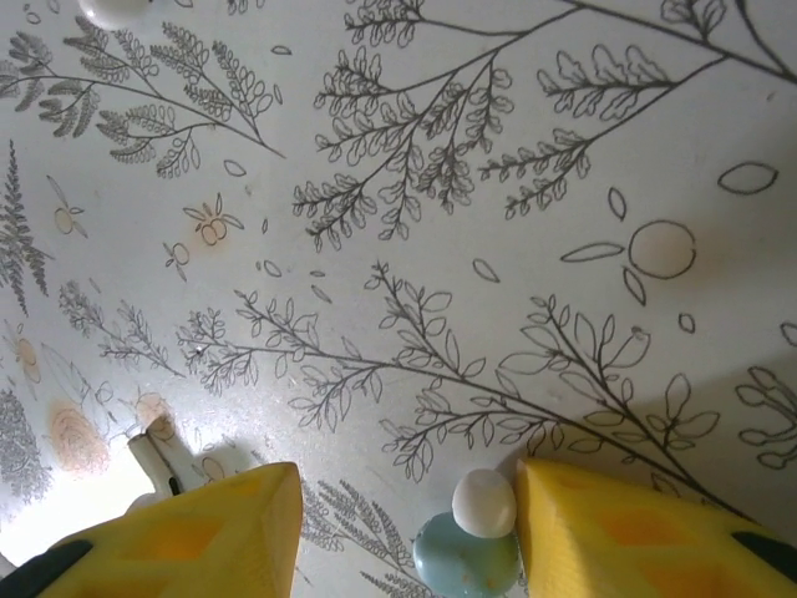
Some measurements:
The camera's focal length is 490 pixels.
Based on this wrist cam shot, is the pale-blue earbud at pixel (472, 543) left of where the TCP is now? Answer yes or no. no
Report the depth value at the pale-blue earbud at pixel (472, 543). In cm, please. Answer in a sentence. The camera is separated from the pale-blue earbud at pixel (472, 543) by 9.3 cm.
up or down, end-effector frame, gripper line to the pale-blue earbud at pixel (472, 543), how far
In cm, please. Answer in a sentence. The vertical component of the pale-blue earbud at pixel (472, 543)'s offset from the gripper axis, in the wrist image, is 1.0 cm down.
